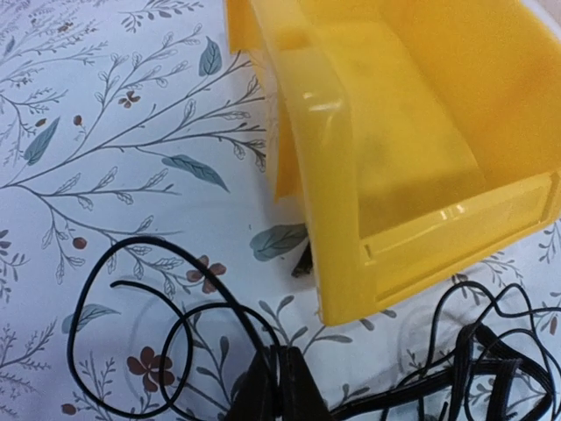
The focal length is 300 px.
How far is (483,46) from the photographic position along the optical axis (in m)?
0.104

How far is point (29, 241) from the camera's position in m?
0.113

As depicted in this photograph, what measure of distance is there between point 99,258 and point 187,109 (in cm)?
8.3

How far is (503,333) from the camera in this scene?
4.12 inches

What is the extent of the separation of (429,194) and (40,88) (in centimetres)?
24.1

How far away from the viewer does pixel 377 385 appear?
0.333 feet

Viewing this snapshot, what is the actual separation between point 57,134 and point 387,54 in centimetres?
19.8

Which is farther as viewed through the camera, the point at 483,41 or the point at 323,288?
the point at 483,41

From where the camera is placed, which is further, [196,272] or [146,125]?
[146,125]

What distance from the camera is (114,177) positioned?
4.98 inches

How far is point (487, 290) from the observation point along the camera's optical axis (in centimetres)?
11.4

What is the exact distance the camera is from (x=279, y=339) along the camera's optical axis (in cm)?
10.7

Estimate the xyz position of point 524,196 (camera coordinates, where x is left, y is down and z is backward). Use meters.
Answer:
(-0.090, -0.004, -0.083)

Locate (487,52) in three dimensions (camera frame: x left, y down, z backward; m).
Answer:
(-0.098, -0.072, -0.103)

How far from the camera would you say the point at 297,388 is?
0.067 m

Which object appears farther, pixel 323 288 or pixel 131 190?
pixel 131 190

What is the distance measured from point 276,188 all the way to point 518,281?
133mm
